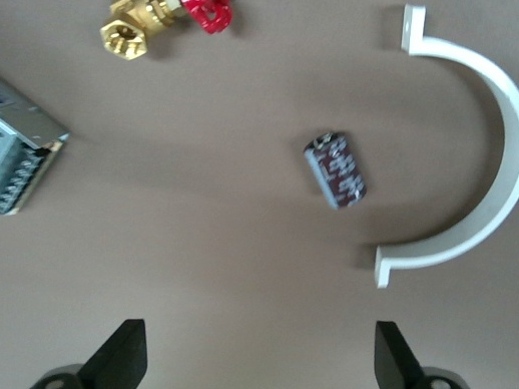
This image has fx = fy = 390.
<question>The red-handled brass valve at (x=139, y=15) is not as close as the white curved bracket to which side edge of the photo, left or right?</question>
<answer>right</answer>
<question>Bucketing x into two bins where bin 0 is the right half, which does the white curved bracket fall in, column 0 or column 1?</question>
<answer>column 0</answer>
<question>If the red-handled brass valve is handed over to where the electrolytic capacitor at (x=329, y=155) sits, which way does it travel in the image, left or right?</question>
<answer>right</answer>
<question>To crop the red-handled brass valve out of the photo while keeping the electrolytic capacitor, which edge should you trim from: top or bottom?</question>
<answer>top</answer>
